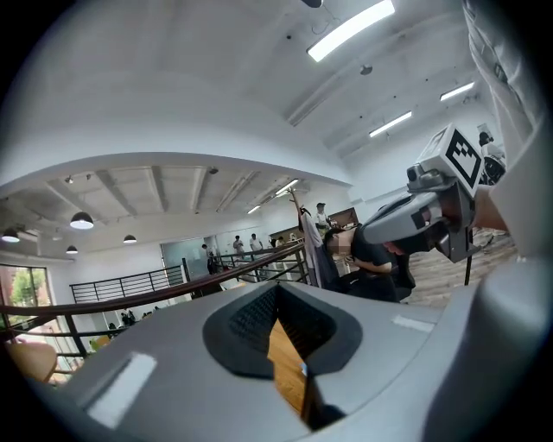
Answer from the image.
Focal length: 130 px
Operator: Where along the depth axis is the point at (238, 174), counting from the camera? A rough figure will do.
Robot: ~4.4 m
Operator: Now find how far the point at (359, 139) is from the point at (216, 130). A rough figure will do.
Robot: ~4.3 m
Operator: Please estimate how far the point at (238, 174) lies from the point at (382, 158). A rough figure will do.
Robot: ~4.9 m
